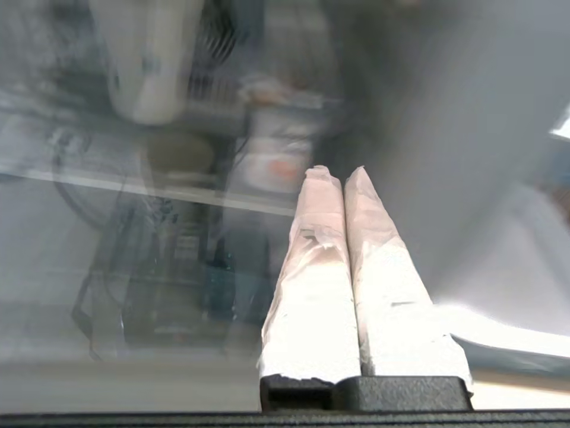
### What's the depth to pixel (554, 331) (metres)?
0.501 meters, roughly.

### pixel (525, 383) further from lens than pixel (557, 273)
no

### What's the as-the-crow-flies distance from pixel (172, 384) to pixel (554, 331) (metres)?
Roughly 0.496 meters in a straight line.

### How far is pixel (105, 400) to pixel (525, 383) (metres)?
They're about 0.447 meters apart.

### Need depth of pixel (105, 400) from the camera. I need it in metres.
Roughly 0.291 meters from the viewpoint.

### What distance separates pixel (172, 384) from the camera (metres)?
About 0.304 meters.

